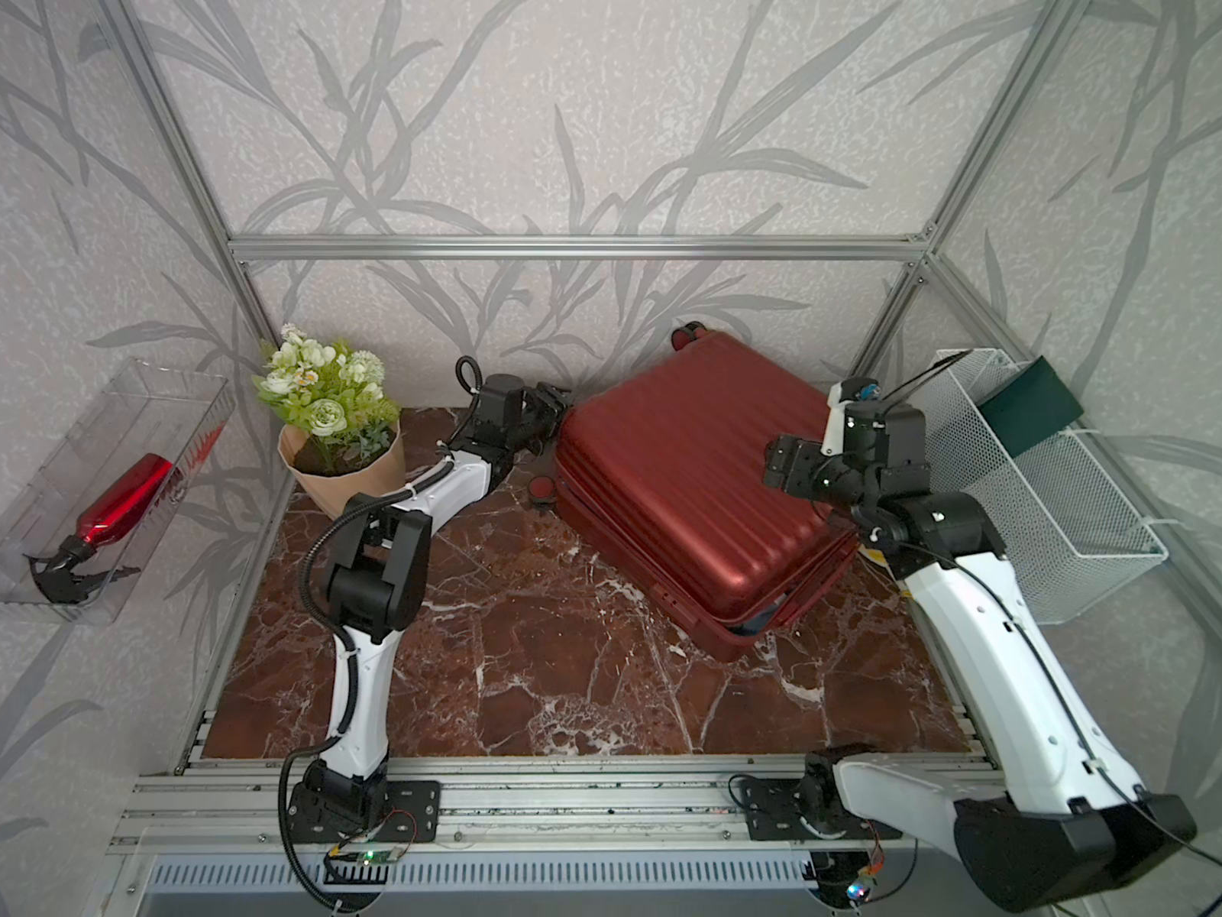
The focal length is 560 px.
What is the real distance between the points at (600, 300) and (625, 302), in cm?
5.2
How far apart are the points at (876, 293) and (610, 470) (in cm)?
64.7
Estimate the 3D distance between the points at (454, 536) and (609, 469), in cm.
33.9
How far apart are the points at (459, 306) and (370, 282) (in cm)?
16.7
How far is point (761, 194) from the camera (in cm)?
92.2
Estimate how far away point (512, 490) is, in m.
1.101
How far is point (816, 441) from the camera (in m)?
0.645
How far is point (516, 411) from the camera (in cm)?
82.8
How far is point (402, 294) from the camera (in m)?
1.052
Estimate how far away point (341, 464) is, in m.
0.988
